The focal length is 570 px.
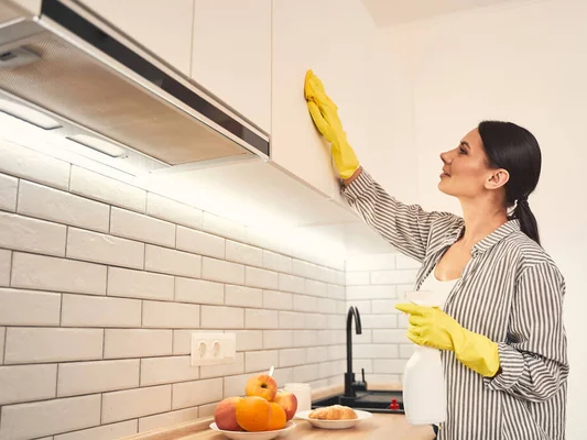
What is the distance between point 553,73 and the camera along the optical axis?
299cm

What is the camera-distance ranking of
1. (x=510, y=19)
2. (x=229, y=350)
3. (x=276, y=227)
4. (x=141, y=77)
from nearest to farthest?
(x=141, y=77), (x=229, y=350), (x=276, y=227), (x=510, y=19)

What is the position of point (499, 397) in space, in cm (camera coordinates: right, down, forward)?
(55, 48, 153)

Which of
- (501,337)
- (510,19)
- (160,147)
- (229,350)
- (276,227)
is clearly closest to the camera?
(160,147)

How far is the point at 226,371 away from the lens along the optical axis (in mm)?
1868

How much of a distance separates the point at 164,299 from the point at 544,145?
2.20 meters

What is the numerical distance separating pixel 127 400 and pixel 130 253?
37 cm

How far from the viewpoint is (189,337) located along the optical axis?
1.70m

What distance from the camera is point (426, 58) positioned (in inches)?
129

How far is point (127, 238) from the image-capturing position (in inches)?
58.1

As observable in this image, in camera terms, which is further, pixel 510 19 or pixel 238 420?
pixel 510 19

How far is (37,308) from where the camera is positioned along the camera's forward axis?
1192 millimetres

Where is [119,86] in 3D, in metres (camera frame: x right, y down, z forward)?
(-0.30, -0.23, 0.98)

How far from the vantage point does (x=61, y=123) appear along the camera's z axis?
1.15 metres

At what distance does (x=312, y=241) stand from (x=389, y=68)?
2.85ft

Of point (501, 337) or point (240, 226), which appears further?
point (240, 226)

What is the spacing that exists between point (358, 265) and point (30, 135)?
2.16 meters

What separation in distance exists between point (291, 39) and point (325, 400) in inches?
62.2

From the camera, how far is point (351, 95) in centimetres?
205

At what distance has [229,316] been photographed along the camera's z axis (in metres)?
1.92

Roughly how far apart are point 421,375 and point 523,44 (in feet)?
7.55

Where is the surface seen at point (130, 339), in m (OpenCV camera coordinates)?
(-0.41, 0.30, 1.45)

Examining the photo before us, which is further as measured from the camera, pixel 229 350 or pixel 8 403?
pixel 229 350
